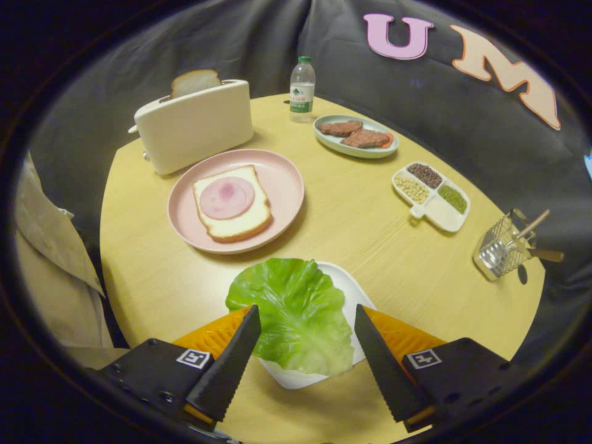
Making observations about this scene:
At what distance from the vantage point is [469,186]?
1.176 ft

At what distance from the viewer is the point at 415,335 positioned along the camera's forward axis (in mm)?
82

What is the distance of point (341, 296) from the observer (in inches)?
7.80

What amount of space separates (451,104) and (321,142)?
41.6 cm

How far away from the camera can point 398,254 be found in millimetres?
258

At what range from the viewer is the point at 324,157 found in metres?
0.385

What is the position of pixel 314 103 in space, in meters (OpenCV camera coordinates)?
(0.052, -0.492, 0.607)

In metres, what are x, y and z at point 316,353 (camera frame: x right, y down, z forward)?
(0.016, 0.145, 0.155)

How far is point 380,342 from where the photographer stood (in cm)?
8.2

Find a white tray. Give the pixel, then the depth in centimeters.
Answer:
(357, 293), 20.7 centimeters

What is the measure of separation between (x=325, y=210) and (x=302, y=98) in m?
0.341

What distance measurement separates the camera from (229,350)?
78 millimetres

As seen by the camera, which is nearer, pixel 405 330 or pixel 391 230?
pixel 405 330

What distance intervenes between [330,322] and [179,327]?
0.605 feet

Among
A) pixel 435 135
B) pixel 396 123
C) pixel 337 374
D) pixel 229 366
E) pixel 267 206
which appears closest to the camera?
pixel 229 366

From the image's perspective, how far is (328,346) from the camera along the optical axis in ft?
0.522

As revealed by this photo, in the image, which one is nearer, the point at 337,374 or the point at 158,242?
the point at 337,374

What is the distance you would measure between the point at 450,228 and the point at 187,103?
49.5 cm
